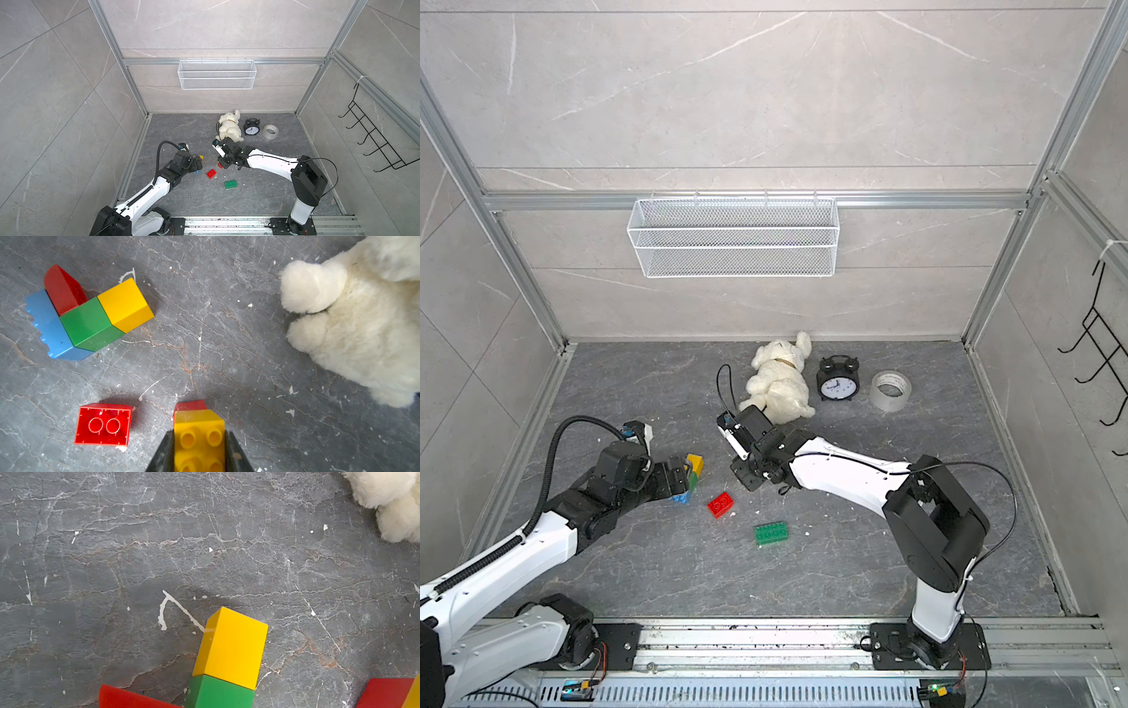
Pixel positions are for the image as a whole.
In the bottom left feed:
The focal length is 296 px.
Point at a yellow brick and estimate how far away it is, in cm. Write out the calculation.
Location: (233, 645)
Endpoints: (224, 680), (240, 613)
Apparent size = sqrt((240 - 224)^2 + (680 - 613)^2) = 69 px
True size: about 3.8 cm
Distance from the camera = focal length * true size / apparent size = 296 * 3.8 / 69 = 16.3 cm
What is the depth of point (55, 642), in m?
0.17
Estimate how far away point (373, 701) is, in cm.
21.8
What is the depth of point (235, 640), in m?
0.17
